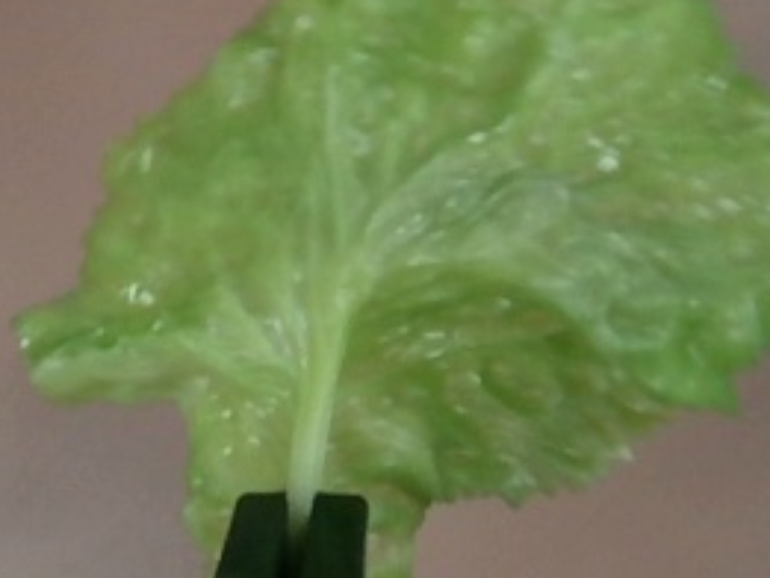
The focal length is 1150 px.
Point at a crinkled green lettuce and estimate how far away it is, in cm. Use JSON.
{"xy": [467, 219], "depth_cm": 16.8}
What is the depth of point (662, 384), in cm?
16.4
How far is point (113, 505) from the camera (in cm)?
36.5
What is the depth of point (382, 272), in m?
0.166
